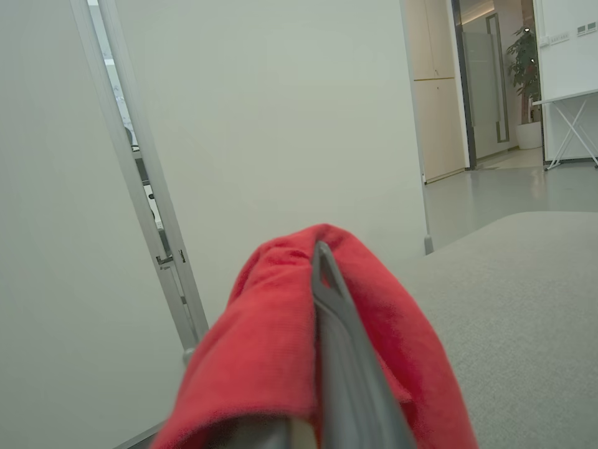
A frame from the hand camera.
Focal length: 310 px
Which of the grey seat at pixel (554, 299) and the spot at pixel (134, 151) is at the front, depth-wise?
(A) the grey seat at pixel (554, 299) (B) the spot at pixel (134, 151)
A
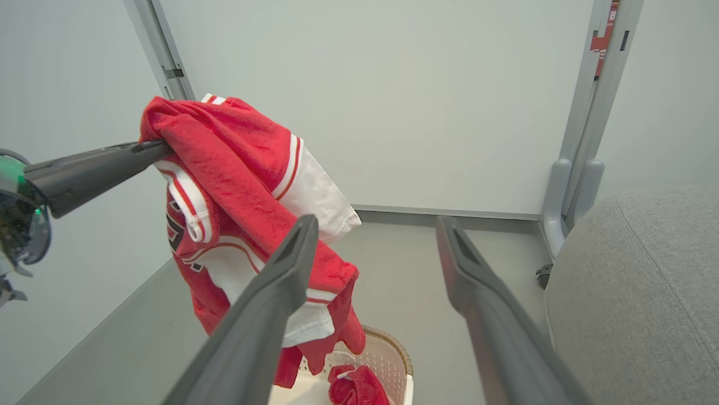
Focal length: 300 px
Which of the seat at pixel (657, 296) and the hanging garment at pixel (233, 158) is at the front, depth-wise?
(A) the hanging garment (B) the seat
A
